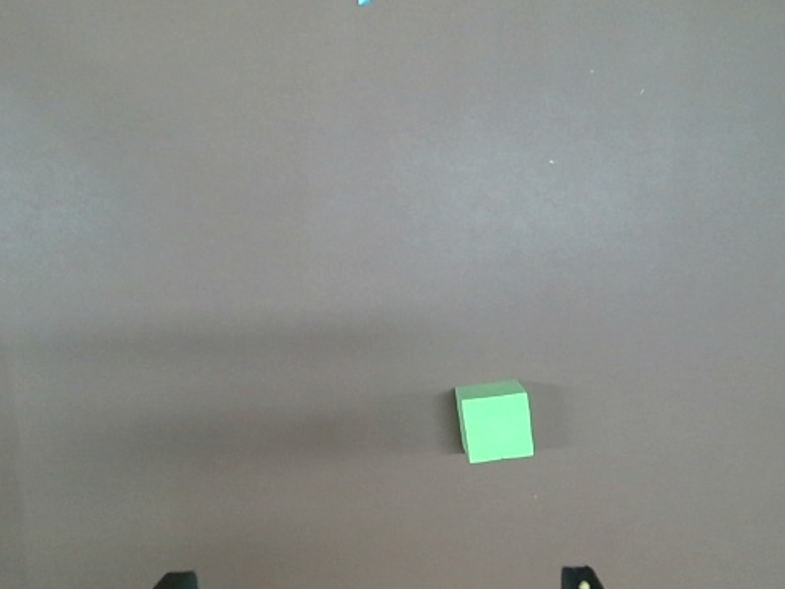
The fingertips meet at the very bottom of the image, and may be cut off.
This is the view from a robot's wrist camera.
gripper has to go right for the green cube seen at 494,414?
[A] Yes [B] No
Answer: A
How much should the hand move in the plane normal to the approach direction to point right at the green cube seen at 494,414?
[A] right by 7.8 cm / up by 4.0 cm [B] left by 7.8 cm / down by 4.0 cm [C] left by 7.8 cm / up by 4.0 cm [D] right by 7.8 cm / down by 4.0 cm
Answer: D
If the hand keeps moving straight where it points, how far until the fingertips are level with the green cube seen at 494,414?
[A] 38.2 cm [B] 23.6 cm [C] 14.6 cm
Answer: A
